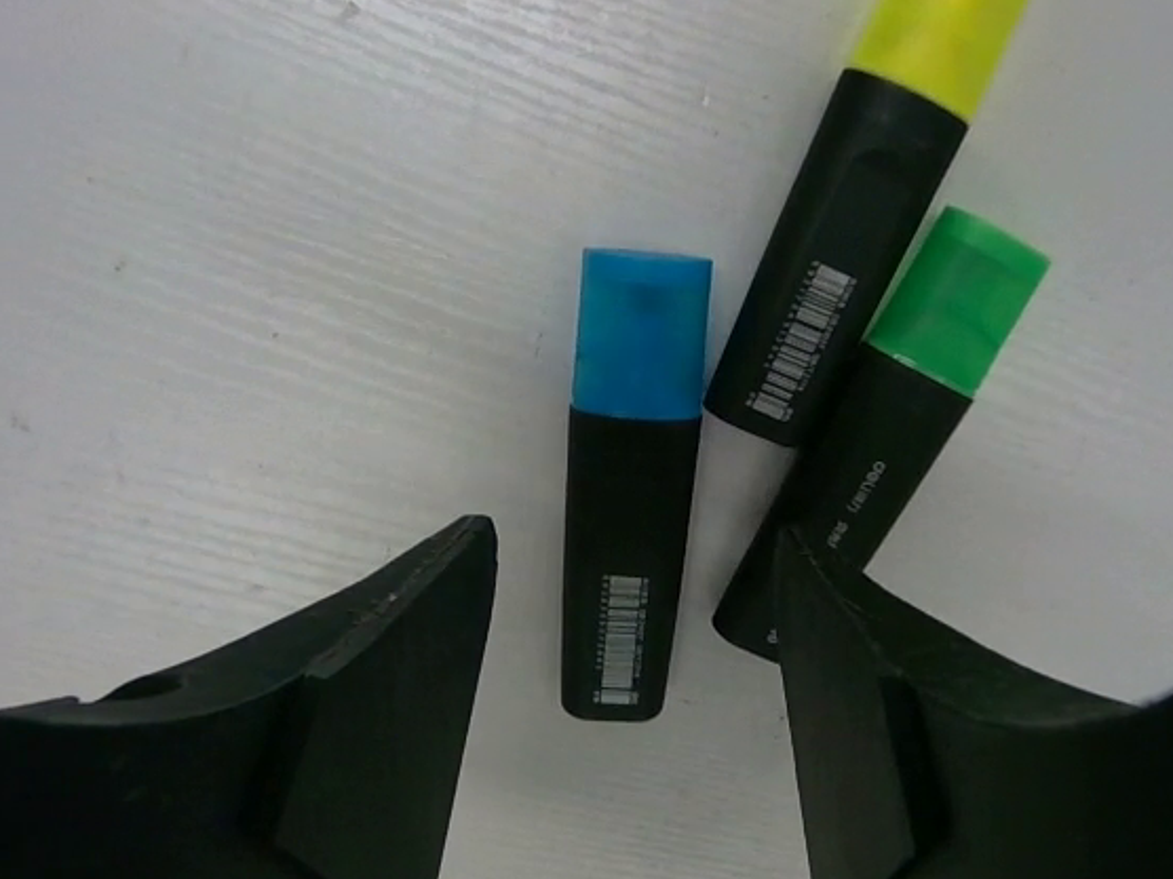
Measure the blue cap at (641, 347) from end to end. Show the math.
True size ~ 3.2 cm
Edge pixels: (635, 419), (649, 253)
Apparent size = sqrt((649 - 635)**2 + (419 - 253)**2) = 167 px
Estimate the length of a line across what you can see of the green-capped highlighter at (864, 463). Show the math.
True size ~ 10.2 cm
Edge pixels: (757, 651), (998, 230)
Apparent size = sqrt((998 - 757)**2 + (651 - 230)**2) = 485 px
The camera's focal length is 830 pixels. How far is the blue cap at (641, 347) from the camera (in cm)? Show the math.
Depth = focal length * true size / apparent size = 830 * 3.2 / 167 = 15.9 cm
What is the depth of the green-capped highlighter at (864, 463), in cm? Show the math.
Depth = focal length * true size / apparent size = 830 * 10.2 / 485 = 17.5 cm
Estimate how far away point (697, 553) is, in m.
0.191
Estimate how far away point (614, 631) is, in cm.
18.0
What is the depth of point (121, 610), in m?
0.184
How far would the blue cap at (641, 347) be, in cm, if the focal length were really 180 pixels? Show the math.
Depth = focal length * true size / apparent size = 180 * 3.2 / 167 = 3.4 cm
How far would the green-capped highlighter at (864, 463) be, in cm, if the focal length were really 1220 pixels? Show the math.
Depth = focal length * true size / apparent size = 1220 * 10.2 / 485 = 25.7 cm
